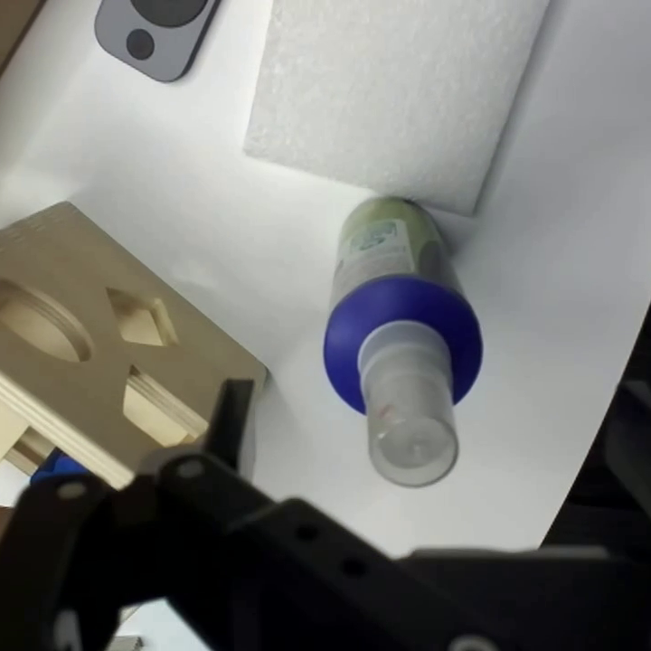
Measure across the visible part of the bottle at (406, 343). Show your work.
Actual size ≈ 4.9 cm
Endpoints: (325, 331), (481, 354)
Apparent size = √((481 − 325)² + (354 − 331)²) = 158 px
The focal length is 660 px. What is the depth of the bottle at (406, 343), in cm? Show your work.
Depth = focal length × actual size ÷ apparent size = 660 × 4.9 ÷ 158 = 20.5 cm
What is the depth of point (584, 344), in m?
0.35
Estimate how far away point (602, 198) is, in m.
0.32
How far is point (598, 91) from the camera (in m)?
0.30
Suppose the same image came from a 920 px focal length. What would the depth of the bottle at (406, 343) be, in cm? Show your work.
Depth = focal length × actual size ÷ apparent size = 920 × 4.9 ÷ 158 = 28.5 cm
